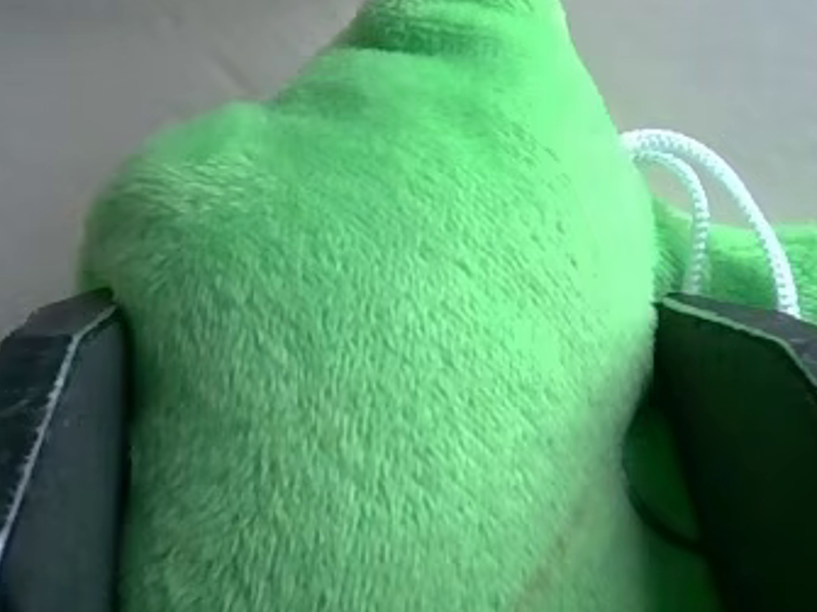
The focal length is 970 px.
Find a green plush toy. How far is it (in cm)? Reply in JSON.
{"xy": [388, 274], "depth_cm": 8.0}
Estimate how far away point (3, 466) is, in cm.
6.5
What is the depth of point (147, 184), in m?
0.09
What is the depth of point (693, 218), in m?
0.11
